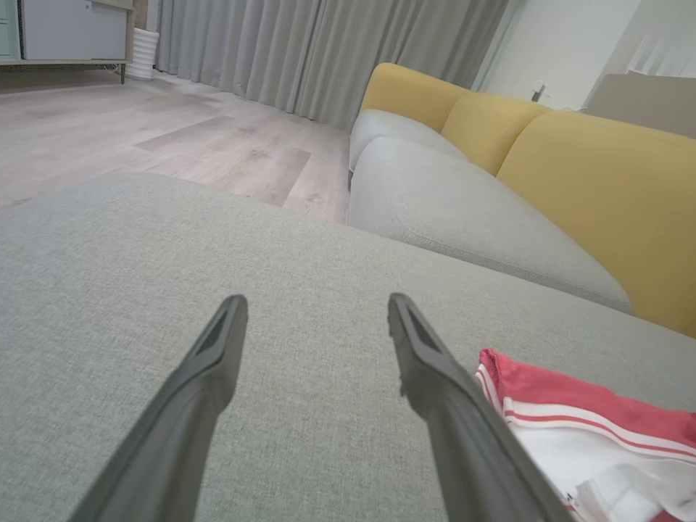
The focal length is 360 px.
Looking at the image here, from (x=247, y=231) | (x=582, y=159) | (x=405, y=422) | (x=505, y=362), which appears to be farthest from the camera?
(x=582, y=159)

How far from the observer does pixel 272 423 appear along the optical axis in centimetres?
19.9

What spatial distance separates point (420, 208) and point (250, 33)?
11.300 ft

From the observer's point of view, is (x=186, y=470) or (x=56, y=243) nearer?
(x=186, y=470)

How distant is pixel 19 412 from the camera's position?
15.8 centimetres

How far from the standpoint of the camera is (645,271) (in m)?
0.817

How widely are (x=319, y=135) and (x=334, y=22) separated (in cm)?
114.9

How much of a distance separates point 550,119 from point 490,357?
4.928 ft

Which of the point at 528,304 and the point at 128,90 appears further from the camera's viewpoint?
the point at 128,90

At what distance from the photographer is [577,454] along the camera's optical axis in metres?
0.223

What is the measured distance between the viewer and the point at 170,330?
22.8 cm

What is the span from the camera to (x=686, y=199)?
0.788 metres

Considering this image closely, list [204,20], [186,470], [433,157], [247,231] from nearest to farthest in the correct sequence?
[186,470]
[247,231]
[433,157]
[204,20]

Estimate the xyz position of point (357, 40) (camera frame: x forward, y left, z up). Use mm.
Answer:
(3370, -85, 2052)

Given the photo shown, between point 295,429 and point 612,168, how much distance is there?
1.174 metres

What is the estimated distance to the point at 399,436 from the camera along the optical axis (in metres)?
0.220

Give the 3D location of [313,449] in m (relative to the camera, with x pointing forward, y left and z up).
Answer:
(0.195, 0.020, -0.107)

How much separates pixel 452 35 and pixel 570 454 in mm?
3908

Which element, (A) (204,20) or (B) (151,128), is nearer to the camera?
(B) (151,128)

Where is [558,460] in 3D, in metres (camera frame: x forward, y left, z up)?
(0.216, -0.128, -0.121)

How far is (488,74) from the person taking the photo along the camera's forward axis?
3.197m

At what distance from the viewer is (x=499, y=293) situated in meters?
0.435

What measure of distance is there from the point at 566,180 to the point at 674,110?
49.2 centimetres
